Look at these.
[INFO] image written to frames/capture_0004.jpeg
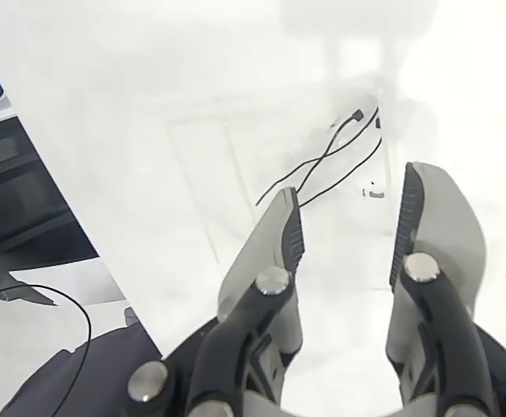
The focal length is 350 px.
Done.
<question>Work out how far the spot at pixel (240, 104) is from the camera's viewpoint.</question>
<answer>~0.180 m</answer>
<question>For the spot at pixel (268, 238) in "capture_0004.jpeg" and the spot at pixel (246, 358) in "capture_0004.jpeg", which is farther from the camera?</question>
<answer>The spot at pixel (268, 238) in "capture_0004.jpeg"</answer>
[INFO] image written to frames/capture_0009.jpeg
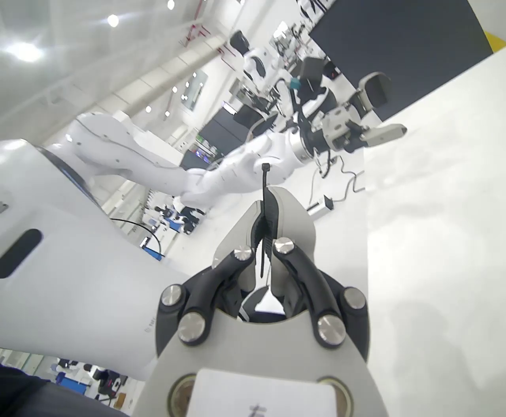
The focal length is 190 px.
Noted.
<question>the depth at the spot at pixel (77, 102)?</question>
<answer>~3.017 m</answer>
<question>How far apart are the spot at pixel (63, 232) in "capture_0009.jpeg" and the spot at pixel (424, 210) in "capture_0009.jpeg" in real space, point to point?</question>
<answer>~0.514 m</answer>
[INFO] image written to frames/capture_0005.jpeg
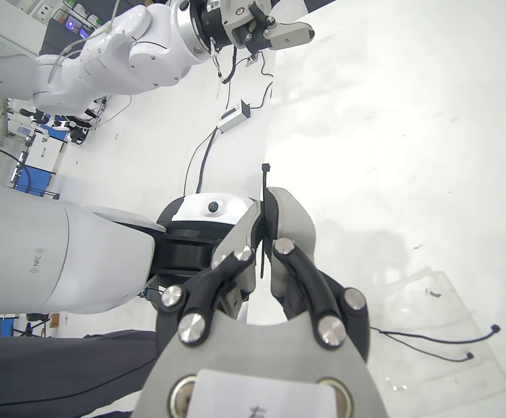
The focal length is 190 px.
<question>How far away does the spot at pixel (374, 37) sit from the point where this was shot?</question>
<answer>~0.264 m</answer>
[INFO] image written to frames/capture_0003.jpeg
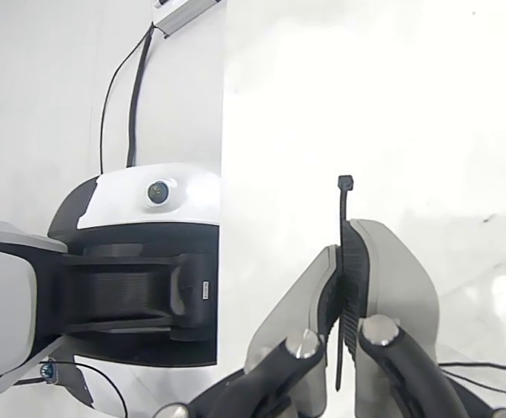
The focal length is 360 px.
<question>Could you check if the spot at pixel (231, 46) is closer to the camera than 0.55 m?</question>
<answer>Yes</answer>
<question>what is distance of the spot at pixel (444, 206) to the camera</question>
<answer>~0.190 m</answer>
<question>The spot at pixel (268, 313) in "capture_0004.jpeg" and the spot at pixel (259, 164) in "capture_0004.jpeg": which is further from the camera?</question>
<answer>The spot at pixel (259, 164) in "capture_0004.jpeg"</answer>
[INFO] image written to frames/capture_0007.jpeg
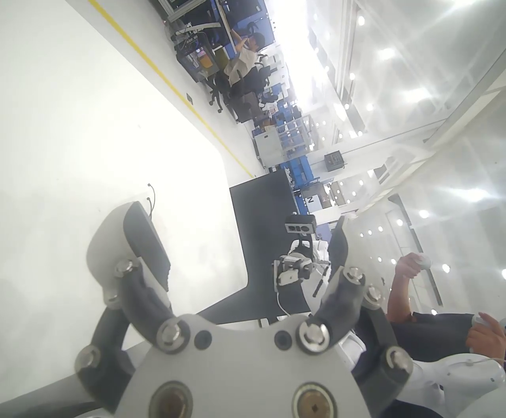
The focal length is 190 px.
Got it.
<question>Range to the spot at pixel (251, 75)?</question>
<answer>~3.725 m</answer>
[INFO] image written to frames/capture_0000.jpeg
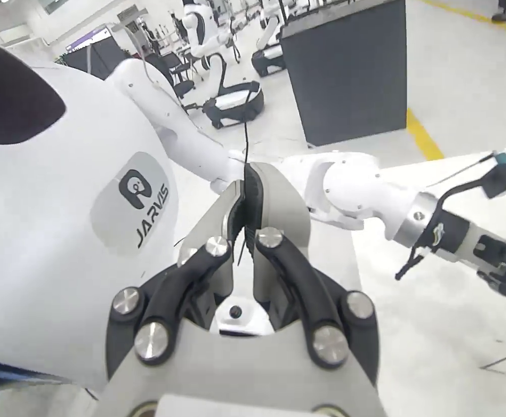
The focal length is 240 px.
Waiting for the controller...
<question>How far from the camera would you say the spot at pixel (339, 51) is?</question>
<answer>~1.423 m</answer>
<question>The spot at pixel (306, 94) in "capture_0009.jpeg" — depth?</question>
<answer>~0.273 m</answer>
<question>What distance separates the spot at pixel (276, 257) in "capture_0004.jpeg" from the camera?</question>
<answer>~0.102 m</answer>
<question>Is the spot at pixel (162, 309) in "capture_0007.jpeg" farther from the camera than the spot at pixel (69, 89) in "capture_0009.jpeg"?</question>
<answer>No</answer>
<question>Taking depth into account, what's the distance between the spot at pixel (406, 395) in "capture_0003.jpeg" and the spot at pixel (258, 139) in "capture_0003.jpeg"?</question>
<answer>~0.231 m</answer>
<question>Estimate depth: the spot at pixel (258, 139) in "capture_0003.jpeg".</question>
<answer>~0.276 m</answer>
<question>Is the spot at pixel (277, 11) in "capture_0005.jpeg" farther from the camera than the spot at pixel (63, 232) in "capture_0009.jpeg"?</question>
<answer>Yes</answer>
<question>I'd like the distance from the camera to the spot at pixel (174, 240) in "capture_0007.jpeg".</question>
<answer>~0.412 m</answer>
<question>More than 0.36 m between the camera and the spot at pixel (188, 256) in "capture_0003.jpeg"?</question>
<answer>Yes</answer>
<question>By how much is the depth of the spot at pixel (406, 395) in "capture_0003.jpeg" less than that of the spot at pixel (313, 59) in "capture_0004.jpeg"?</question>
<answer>0.090 m</answer>
